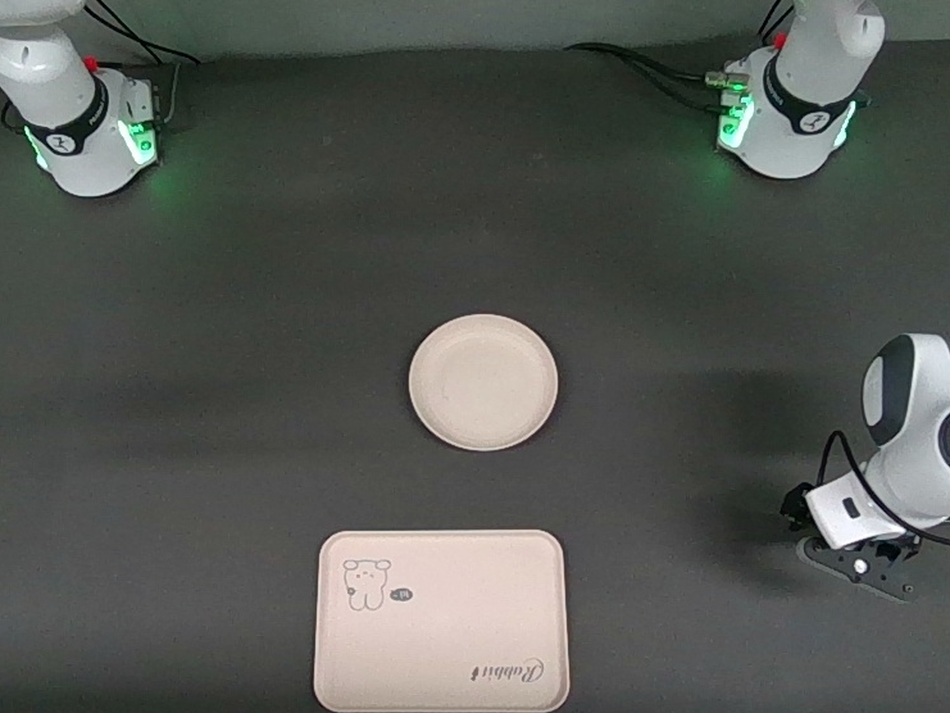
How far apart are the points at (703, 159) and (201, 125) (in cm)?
76.8
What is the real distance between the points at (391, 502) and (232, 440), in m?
0.23
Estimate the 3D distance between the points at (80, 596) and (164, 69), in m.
0.84
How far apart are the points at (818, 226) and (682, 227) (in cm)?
19.1
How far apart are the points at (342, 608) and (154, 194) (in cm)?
69.3
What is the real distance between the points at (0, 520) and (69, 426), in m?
0.15
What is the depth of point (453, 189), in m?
1.24
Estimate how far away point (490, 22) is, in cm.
130.3
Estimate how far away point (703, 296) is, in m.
1.16
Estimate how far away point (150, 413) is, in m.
1.14
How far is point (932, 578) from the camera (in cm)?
101.6
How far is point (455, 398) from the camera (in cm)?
112.1
